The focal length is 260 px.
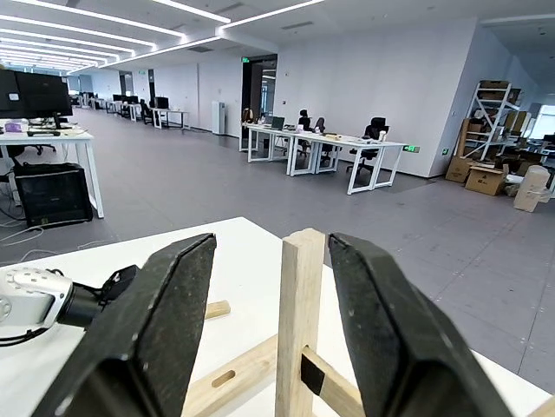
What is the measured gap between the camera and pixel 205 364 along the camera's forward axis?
1.160ft

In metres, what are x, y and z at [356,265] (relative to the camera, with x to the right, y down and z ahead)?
(0.024, 0.011, 0.074)

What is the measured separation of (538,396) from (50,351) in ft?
2.159

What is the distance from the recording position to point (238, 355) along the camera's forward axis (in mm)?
370

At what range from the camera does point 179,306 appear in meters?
0.072

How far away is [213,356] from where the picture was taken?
1.199 ft

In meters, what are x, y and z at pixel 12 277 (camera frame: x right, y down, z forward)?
(-0.301, 0.059, 0.300)

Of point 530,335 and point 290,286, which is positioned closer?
point 290,286

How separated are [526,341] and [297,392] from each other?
1847 millimetres

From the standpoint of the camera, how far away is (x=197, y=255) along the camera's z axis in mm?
85

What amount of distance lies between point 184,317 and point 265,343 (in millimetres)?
323

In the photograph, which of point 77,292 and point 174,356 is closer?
point 174,356

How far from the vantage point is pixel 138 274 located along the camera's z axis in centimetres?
6.9

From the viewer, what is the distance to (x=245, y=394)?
12.59 inches

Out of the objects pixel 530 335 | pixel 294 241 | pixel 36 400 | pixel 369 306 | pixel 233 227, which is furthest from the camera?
pixel 530 335

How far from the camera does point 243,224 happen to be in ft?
2.544

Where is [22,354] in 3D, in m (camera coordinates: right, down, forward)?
(-0.336, 0.172, 0.347)

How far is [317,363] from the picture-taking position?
0.214m

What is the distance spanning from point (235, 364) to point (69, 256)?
47.1cm

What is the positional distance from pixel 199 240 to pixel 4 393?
1.322 feet

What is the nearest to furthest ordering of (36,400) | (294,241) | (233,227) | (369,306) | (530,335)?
(369,306) < (294,241) < (36,400) < (233,227) < (530,335)

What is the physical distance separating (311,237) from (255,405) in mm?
238

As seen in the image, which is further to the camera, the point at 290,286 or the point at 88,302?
the point at 88,302
